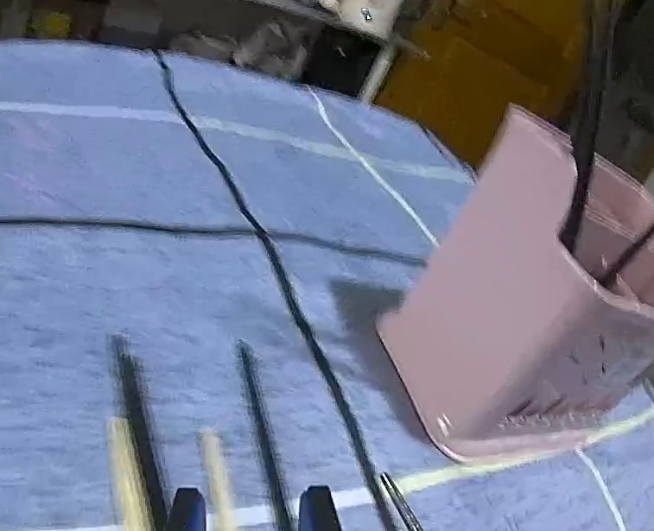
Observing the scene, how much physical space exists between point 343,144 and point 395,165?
0.056m

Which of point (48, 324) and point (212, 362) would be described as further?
point (212, 362)

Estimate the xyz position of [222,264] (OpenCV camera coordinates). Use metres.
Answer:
(-0.053, -0.001, 0.269)

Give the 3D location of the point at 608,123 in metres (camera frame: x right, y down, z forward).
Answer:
(2.087, -1.122, 3.458)

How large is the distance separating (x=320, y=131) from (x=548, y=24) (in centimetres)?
154.1

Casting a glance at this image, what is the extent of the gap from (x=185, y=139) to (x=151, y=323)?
0.626 ft

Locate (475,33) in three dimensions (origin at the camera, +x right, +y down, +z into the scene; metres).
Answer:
(0.480, -0.744, 1.527)

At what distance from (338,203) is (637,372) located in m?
0.233

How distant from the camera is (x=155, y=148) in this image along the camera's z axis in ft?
1.117

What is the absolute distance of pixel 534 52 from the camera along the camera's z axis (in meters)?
1.672

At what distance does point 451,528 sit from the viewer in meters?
0.203

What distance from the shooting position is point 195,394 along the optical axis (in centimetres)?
20.0

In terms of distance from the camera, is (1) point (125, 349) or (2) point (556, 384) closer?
(1) point (125, 349)

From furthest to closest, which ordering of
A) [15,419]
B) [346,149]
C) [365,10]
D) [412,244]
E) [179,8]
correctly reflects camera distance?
1. [179,8]
2. [365,10]
3. [346,149]
4. [412,244]
5. [15,419]

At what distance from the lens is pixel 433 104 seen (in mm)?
1665

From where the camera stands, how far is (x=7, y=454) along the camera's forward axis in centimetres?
14.4

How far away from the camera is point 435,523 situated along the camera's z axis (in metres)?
0.202

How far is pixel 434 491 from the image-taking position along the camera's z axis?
216mm

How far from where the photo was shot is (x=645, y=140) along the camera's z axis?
342.4 cm

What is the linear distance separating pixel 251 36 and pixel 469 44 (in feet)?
2.186

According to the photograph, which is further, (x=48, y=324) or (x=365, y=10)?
(x=365, y=10)

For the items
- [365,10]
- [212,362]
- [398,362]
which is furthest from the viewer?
[365,10]

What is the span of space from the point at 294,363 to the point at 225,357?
3.3cm
